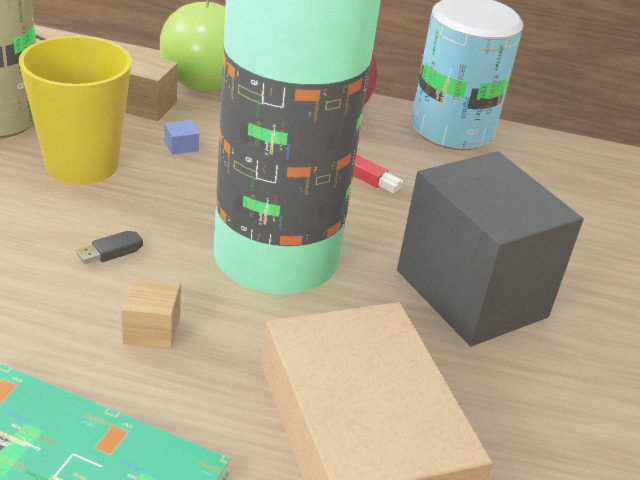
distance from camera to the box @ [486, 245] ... 53.7cm
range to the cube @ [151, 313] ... 52.8cm
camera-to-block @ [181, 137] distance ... 71.0cm
